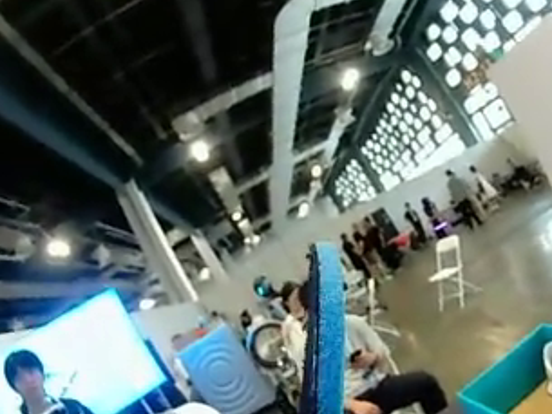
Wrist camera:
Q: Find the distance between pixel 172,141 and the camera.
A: 6.86 m
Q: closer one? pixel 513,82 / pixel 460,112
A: Pixel 513,82
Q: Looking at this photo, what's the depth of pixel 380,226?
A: 7.27 m
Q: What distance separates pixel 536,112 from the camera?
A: 4.84 m
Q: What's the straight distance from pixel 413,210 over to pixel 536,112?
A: 3.22 m
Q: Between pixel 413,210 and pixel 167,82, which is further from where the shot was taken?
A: Pixel 413,210
